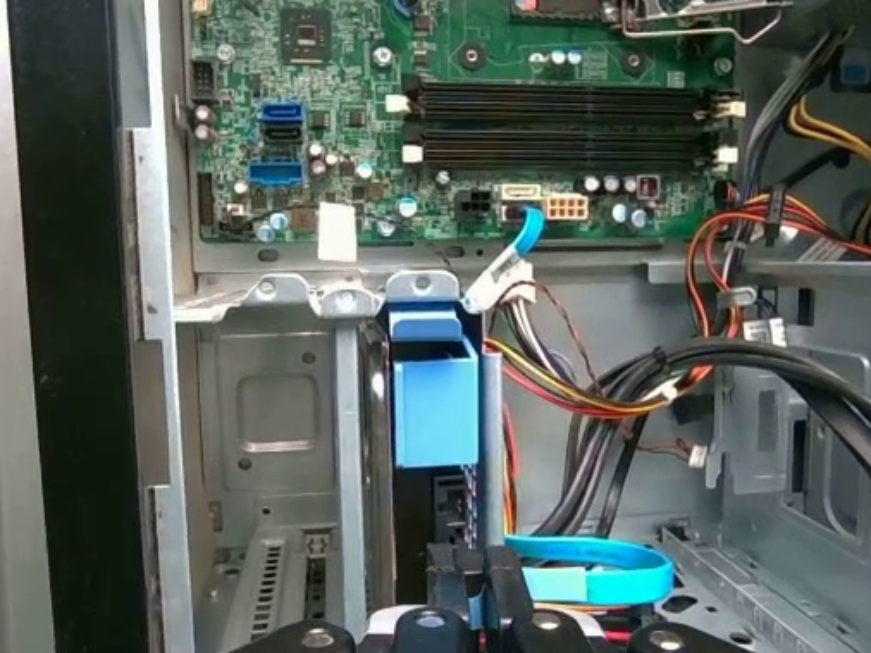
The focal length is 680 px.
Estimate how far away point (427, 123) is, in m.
0.300
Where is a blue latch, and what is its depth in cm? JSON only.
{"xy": [436, 360], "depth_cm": 16.7}
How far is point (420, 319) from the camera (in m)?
0.161
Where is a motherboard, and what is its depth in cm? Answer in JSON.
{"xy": [420, 64], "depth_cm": 30.3}
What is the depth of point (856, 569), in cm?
25.5
